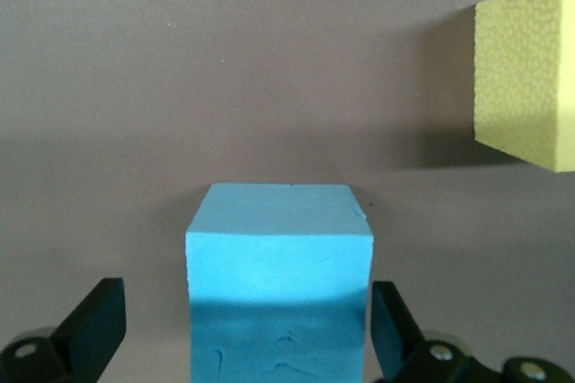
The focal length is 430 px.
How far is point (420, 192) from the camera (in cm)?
18.9
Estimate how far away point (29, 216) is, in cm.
19.2
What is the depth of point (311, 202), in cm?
16.5
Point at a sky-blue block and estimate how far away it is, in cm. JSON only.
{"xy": [280, 252], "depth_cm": 13.5}
